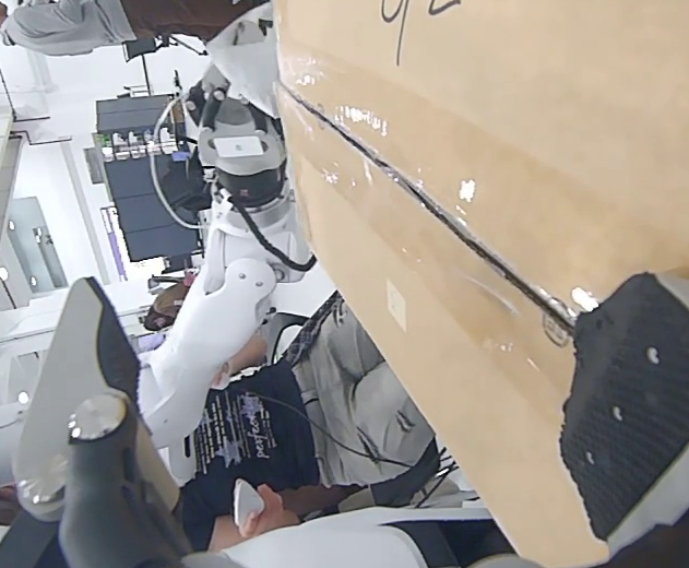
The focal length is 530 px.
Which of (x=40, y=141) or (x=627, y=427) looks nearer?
(x=627, y=427)

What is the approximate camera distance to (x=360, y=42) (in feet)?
0.616

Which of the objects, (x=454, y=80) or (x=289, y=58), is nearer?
(x=454, y=80)

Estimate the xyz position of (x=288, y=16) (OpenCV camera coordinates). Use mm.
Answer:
(-30, -135, 258)

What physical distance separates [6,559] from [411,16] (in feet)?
0.514

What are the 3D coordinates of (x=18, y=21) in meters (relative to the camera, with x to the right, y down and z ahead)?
(-1.378, -1.099, 2.170)

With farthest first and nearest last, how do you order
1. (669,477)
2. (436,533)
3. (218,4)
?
(218,4) > (436,533) > (669,477)

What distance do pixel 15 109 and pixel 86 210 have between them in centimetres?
135.7

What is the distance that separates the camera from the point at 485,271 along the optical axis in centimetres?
15.1

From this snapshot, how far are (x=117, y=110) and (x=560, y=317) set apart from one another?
6.447 meters

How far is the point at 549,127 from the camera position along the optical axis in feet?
0.363

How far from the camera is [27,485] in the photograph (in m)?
0.080

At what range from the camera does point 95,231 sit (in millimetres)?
6088

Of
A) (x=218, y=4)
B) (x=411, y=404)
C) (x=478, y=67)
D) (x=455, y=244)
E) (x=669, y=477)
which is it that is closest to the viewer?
(x=669, y=477)

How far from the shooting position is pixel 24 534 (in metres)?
0.079

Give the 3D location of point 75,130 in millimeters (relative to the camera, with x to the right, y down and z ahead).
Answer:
(-3052, -1730, 5968)

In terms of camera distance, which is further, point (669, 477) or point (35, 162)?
point (35, 162)

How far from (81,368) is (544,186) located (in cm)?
10.2

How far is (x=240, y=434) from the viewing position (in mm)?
1088

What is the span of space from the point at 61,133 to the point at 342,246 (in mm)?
6731

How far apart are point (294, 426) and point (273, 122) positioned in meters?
0.790

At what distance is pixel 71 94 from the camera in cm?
588.1

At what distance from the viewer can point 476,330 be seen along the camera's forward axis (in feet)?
0.552
